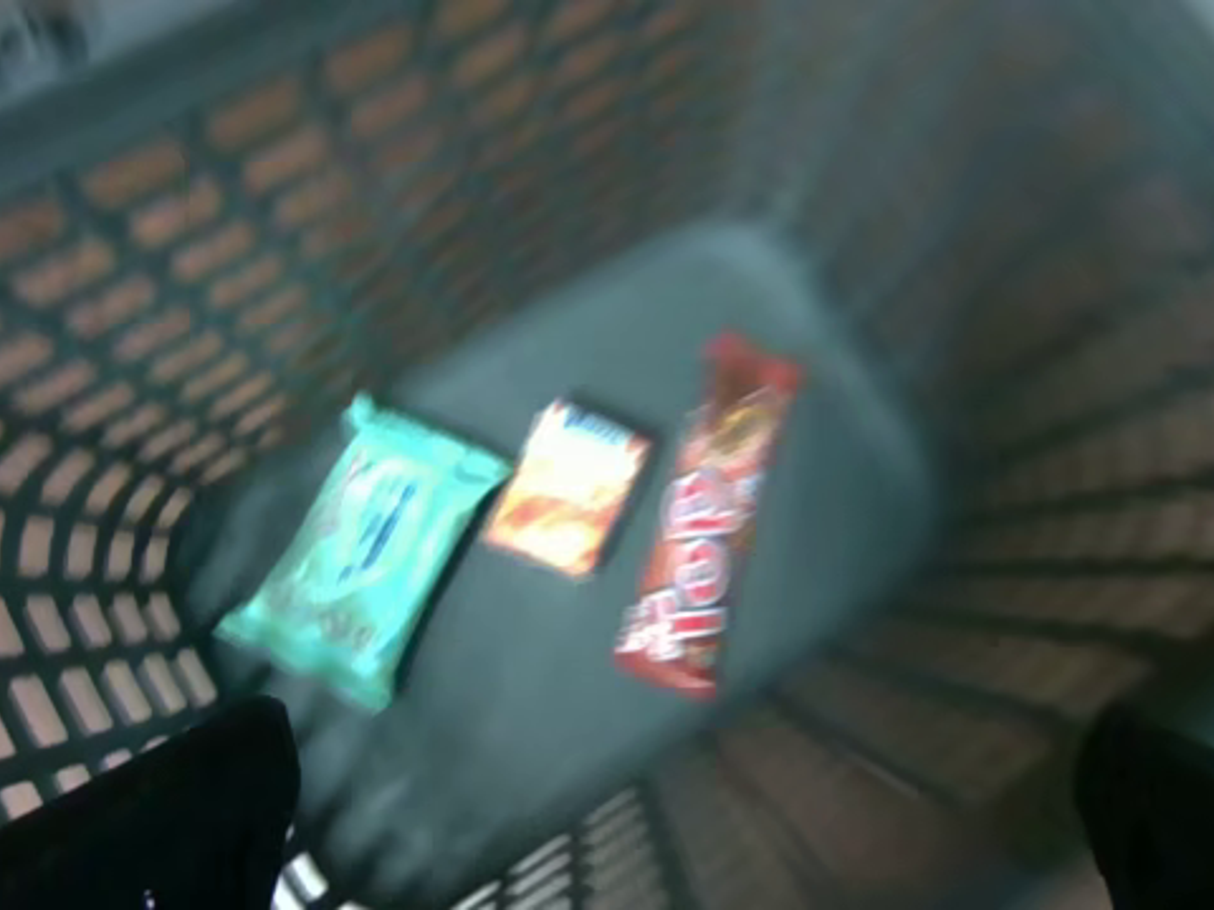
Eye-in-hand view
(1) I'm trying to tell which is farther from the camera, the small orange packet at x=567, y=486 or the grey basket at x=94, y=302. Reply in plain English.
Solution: Of the pair the small orange packet at x=567, y=486 and the grey basket at x=94, y=302, the one farther out is the small orange packet.
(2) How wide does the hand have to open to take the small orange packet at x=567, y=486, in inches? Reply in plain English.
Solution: The real width of the small orange packet at x=567, y=486 is roughly 2.2 in.
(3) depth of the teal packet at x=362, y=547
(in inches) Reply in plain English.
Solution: The distance between the lens and the teal packet at x=362, y=547 is 15.1 in.
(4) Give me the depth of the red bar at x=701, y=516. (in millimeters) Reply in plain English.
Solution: In this image, the depth of the red bar at x=701, y=516 is roughly 412 mm.
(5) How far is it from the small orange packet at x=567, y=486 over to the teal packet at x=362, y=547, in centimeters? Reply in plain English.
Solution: The 3D distance between the small orange packet at x=567, y=486 and the teal packet at x=362, y=547 comes to 9.9 cm.
